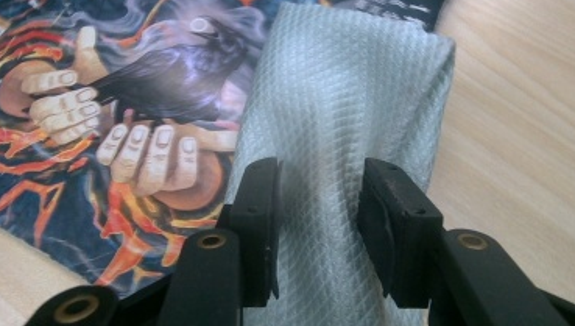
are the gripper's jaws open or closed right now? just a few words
partly open
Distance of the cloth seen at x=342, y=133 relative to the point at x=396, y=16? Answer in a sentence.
I'd say 0.081 m.
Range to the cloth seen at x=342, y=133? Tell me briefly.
Close to 0.095 m.
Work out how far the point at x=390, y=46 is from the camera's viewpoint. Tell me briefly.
Somewhere near 0.102 m.
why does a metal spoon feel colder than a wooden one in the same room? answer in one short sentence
metal conducts heat away from your hand faster than wood does.
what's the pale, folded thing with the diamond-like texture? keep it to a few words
a folded cloth
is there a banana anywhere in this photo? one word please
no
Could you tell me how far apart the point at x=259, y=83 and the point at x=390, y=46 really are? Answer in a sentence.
They're about 0.042 m apart.
